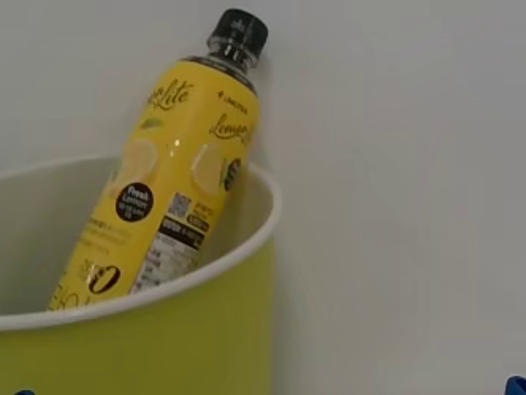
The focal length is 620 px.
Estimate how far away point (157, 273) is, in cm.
32.0
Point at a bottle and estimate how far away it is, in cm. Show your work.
Location: (178, 168)
Edges: (122, 148), (225, 197)
Size in pixels = sqrt((225 - 122)^2 + (197 - 148)^2) = 114 px
Real size: about 6.1 cm
Distance from the camera = focal length * real size / size in pixels = 620 * 6.1 / 114 = 33.2 cm
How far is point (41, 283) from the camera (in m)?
0.411
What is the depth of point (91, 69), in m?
0.374
